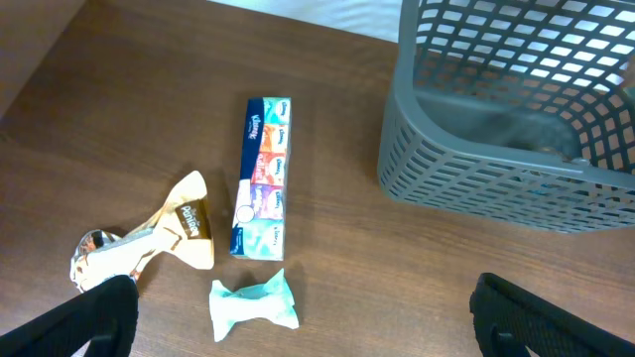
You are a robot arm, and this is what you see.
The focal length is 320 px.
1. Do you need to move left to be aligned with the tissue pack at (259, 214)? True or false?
true
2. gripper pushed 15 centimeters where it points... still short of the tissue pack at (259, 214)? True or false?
true
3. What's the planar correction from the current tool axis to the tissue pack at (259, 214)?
8.6 centimeters left, 18.1 centimeters down
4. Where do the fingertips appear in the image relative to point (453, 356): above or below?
above
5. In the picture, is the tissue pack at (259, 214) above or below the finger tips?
above
